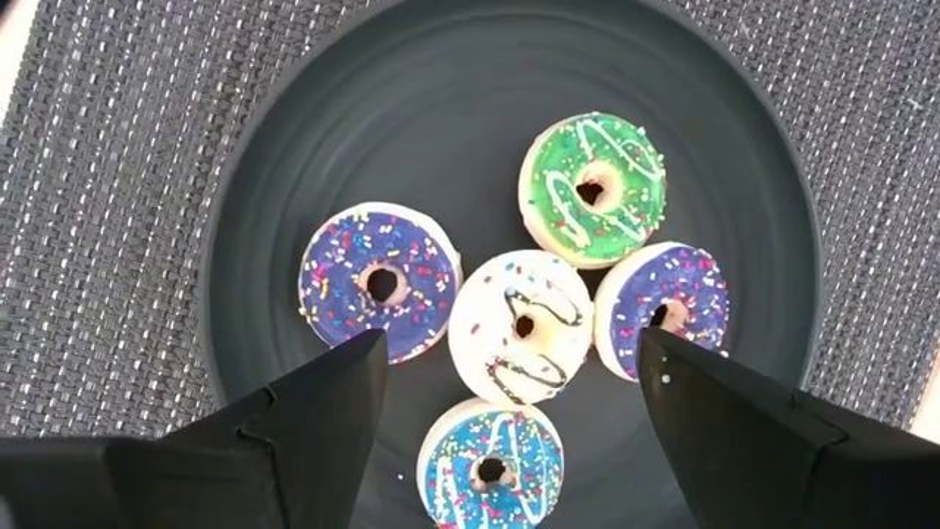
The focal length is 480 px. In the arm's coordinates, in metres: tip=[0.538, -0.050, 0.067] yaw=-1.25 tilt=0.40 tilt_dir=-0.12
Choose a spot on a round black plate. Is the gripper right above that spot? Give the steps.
Round black plate: pixel (764, 175)
Where the gripper would land: (485, 333)
Gap right in the image ≈ 0.098 m
Gap up in the image ≈ 0.052 m
Image right, in the arm's axes = (cos(yaw), sin(yaw)) = (cos(-1.25), sin(-1.25)) = (0.315, -0.949)
Image up, in the arm's axes = (-sin(yaw), cos(yaw)) = (0.949, 0.315)
Move = gap right * image right + gap up * image up = 0.098 * (0.315, -0.949) + 0.052 * (0.949, 0.315) = (0.080, -0.077) m
Goal = tip + move = (0.538, -0.050) + (0.080, -0.077) = (0.618, -0.127) m
Length of the move = sqrt(0.080^2 + (-0.077)^2) = 0.111 m
Lined up (within 0.02 m)? 0.111 >= 0.02, so no
